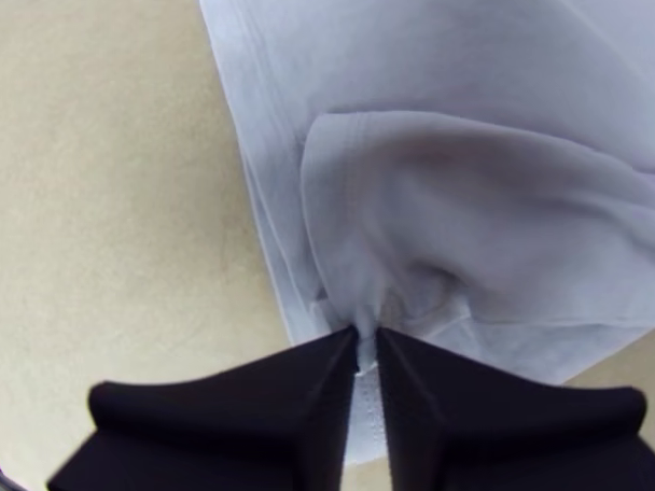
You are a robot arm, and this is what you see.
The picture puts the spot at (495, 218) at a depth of 12.3 cm.
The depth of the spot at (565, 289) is 12.4 cm.
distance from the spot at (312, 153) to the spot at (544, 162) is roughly 8.6 cm
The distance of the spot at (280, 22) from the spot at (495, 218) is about 11.2 cm.
